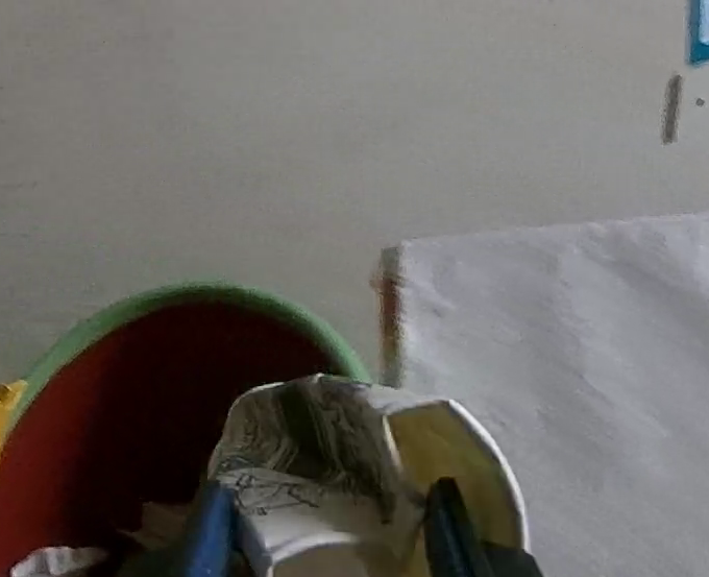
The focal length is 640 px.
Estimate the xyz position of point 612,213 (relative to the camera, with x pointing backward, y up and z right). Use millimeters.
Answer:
(-711, 92, 303)

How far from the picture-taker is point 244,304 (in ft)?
1.17

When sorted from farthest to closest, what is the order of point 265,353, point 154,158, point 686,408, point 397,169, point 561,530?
point 397,169
point 154,158
point 265,353
point 686,408
point 561,530

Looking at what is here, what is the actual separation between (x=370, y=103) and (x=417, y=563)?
0.44m

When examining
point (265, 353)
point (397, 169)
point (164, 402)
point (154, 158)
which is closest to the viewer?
point (265, 353)

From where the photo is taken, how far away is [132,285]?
506 millimetres

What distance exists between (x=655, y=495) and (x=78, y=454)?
34.5 centimetres

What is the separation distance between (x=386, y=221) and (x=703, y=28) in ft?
1.40

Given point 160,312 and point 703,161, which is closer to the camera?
point 160,312

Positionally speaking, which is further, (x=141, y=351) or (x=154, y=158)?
(x=154, y=158)

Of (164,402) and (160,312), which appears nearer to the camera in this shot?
(160,312)

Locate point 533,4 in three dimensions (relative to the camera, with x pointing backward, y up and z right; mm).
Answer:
(-502, 246, 155)

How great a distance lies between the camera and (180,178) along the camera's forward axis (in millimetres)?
471

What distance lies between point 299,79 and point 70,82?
0.551 ft

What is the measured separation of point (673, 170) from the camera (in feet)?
2.33

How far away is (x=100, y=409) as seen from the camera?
39.0 centimetres

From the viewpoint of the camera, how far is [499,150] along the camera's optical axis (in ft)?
1.92

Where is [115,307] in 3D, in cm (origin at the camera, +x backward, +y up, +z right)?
(-37.1, -1.0, -14.5)

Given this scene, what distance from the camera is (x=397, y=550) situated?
0.11 m

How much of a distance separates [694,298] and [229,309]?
0.879ft

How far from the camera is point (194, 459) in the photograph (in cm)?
43.6

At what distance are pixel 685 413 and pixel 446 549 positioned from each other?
0.811ft

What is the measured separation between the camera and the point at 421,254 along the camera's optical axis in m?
0.40
